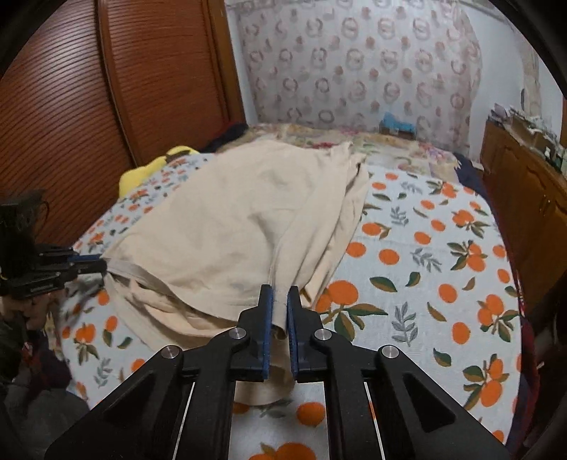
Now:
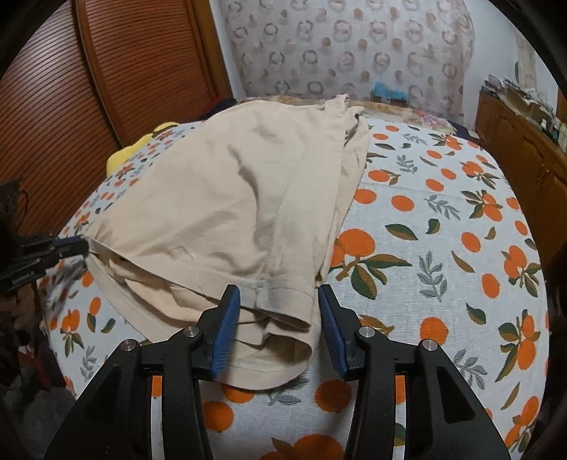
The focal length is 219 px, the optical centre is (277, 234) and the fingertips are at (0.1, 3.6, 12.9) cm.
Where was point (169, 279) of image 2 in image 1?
[186, 303]
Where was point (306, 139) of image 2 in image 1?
[311, 185]
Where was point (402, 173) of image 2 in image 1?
[393, 226]
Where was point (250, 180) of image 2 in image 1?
[257, 221]
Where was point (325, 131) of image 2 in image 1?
[329, 179]
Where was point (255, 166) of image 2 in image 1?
[263, 208]
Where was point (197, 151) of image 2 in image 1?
[210, 187]
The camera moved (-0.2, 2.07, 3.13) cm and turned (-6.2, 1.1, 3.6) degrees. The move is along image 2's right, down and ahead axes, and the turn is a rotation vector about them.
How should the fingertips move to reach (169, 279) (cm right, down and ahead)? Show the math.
Match in image 1: (186, 303)
Lens distortion: significant, but it mostly cancels in the depth
Without the rotation = (186, 303) rotated by (6.2, -1.1, -3.6) degrees = (187, 284)
Shift in x = 187 - 169 = 18 px
Pixels from centre = 187 - 277 = -90 px
Depth = (focal length * move right - pixels from centre * move ahead) / shift = (219 * (-0.2) - (-90) * 3.13) / 18 = (-43.8 - (-281.7)) / 18 = 237.9 / 18 = 13.2 cm
Right of the camera: about -7.3 cm
Down from the camera: about 3.0 cm
Offset = (right, down, depth) - fingertips = (-7.3, 3.0, 13.2) - (0.1, 3.6, 12.9) = (-7.4, -0.6, 0.3) cm
Between the fingers? no
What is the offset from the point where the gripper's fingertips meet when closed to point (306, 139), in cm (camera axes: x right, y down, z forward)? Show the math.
Match in image 1: (311, 185)
Lens distortion: too large to triangulate
Depth: about 21.5 cm
Right of the camera: about 3.0 cm
Down from the camera: about -10.1 cm
Offset = (right, down, depth) - fingertips = (3.0, -10.1, 21.5) - (0.1, 3.6, 12.9) = (2.9, -13.7, 8.6) cm
Between the fingers? no
